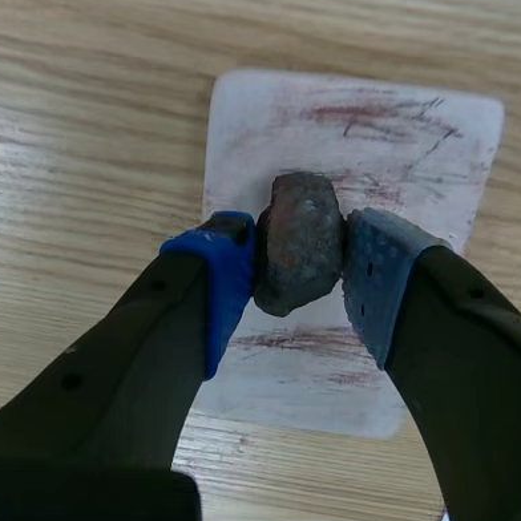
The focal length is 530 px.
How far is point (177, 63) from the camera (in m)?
0.12
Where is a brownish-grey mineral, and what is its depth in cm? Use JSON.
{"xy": [303, 226], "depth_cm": 12.2}
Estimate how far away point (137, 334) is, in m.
0.08
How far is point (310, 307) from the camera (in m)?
0.13
